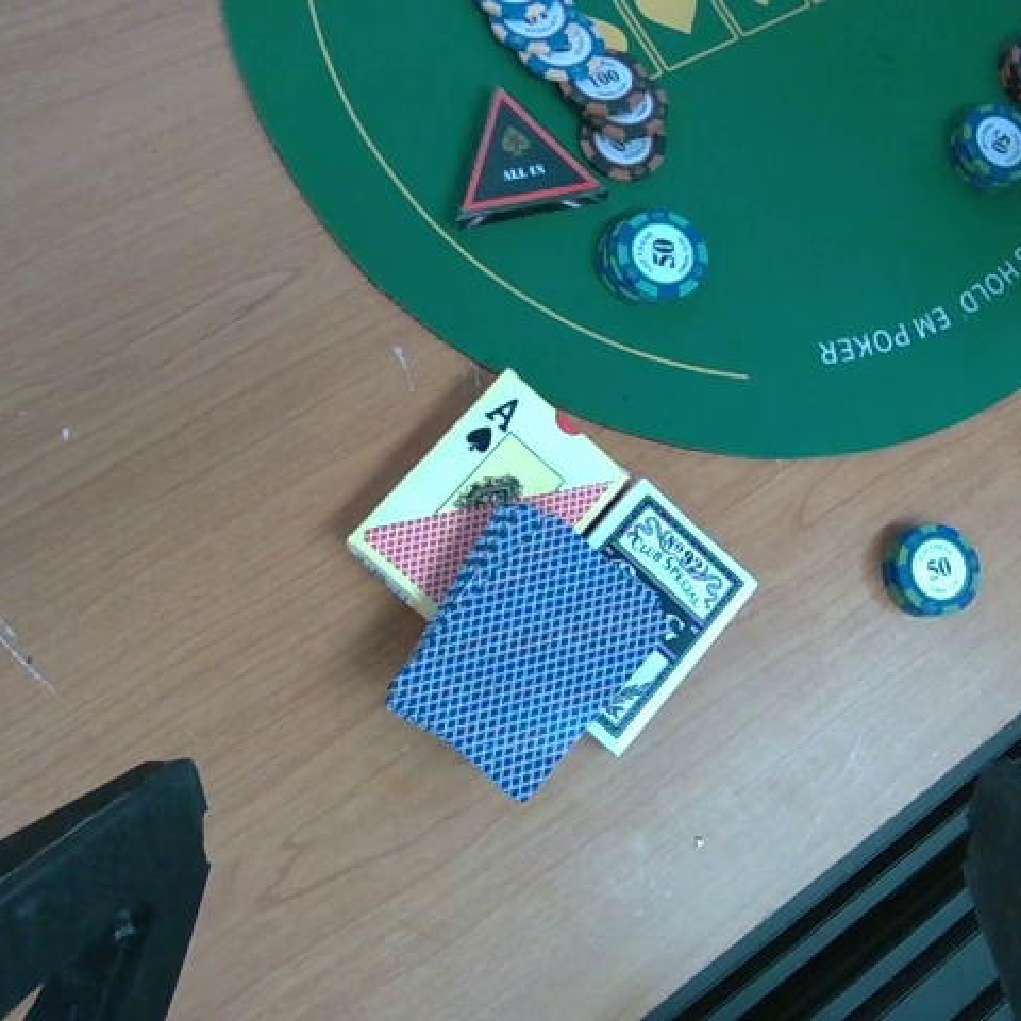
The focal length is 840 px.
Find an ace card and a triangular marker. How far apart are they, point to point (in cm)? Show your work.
Ace card: pixel (511, 452), depth ~ 32.4 cm
Triangular marker: pixel (526, 171), depth ~ 35.3 cm
Offset in the image plane ~ 12.2 cm
Depth offset = 35.3 - 32.4 = 2.9 cm
Straight-line distance = sqrt(offset in the image plane**2 + depth offset**2) = sqrt(12.2**2 + 2.9**2) = 12.5 cm
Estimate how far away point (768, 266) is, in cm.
37.9
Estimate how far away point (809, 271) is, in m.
0.38
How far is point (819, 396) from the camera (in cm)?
37.5
